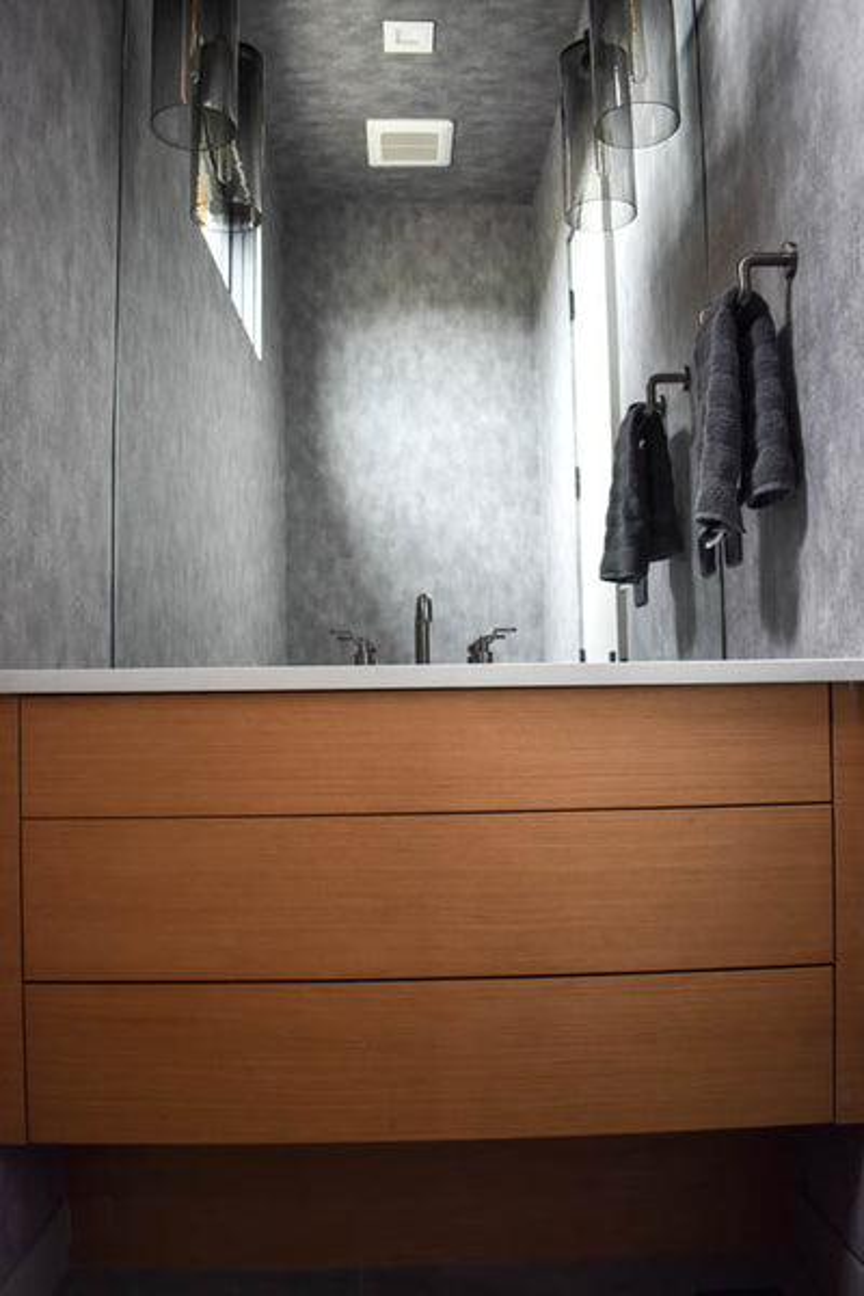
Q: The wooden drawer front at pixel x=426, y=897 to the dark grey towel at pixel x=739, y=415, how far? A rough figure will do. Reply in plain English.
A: The Euclidean distance from the wooden drawer front at pixel x=426, y=897 to the dark grey towel at pixel x=739, y=415 measures 0.8 m.
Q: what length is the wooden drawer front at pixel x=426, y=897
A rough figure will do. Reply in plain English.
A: The length of the wooden drawer front at pixel x=426, y=897 is about 1.0 m.
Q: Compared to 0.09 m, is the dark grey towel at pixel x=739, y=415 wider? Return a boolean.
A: true
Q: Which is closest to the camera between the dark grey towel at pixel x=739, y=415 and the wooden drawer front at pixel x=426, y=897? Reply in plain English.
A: Comparing the dark grey towel at pixel x=739, y=415 and the wooden drawer front at pixel x=426, y=897, the smaller distance from the camera belongs to the wooden drawer front.
